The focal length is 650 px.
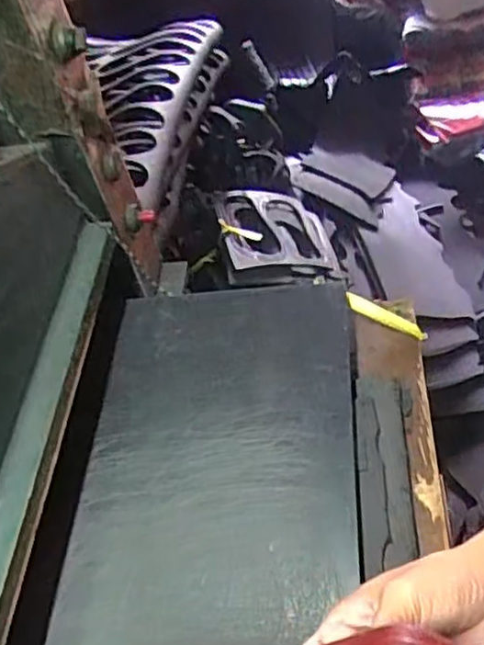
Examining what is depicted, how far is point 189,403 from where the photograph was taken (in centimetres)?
69.3

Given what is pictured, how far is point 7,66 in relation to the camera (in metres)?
0.66

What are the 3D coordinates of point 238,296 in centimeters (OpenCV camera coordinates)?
(-0.3, -3.0, 79.9)

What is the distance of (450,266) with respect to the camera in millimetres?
1999

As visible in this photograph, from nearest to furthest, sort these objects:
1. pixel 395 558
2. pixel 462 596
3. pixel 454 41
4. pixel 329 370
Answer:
pixel 462 596
pixel 395 558
pixel 329 370
pixel 454 41

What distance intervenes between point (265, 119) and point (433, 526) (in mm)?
1769

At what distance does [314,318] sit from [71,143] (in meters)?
0.32

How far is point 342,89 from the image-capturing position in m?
2.44

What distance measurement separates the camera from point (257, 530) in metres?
0.57

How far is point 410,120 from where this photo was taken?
2343mm

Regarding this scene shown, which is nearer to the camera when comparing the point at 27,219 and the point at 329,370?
the point at 27,219

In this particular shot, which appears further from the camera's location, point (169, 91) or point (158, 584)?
point (169, 91)

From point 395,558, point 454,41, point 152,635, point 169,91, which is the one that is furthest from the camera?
point 454,41

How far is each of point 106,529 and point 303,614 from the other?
0.20m

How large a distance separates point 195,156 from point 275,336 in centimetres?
130.3

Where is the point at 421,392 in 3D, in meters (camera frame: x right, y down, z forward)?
(0.204, 0.080, 0.723)

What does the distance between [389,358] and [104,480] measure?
0.35m

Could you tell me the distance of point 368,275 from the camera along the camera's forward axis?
1913 millimetres

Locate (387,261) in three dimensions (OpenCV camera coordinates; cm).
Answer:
(44.4, -18.2, 197.7)

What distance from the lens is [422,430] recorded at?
0.68 metres

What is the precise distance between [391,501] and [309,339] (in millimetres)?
214

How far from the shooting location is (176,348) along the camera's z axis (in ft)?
2.50

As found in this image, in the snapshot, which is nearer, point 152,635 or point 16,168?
point 152,635
